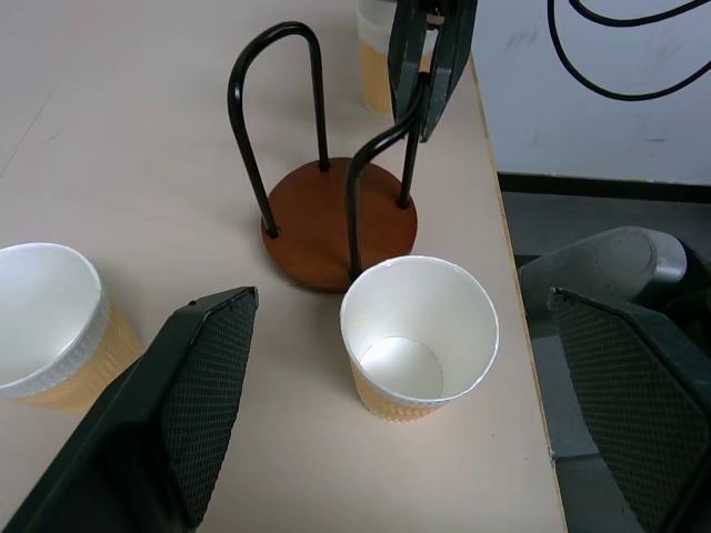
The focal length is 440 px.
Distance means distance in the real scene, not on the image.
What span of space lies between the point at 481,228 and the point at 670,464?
28.6 cm

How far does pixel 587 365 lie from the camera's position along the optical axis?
0.288 feet

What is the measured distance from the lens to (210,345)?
0.246ft

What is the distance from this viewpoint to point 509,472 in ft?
0.834

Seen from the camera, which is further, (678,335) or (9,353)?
(9,353)

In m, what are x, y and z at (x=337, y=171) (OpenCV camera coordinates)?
(-0.015, -0.076, 0.343)

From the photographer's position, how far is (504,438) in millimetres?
264

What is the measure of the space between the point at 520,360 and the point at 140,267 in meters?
0.269

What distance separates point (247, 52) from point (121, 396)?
19.4 cm

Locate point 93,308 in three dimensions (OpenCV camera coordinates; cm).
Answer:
(-12.2, 1.8, 20.2)

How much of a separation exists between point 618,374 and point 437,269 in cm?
14.6

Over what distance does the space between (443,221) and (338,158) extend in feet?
0.320

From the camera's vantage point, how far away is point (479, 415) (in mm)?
269

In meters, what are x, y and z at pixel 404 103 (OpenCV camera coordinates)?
(0.022, -0.074, 0.197)

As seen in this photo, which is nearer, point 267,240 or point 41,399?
point 41,399

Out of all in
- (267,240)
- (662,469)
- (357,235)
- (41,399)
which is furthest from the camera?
(267,240)

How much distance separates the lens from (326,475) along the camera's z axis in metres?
0.250

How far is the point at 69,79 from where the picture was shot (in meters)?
0.403

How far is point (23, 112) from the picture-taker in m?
0.379

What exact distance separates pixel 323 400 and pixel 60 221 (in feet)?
0.788

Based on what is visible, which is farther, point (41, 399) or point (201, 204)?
point (201, 204)

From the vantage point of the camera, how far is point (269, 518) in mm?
239

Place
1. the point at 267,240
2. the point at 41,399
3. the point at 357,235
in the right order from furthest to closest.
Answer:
the point at 267,240 > the point at 357,235 > the point at 41,399
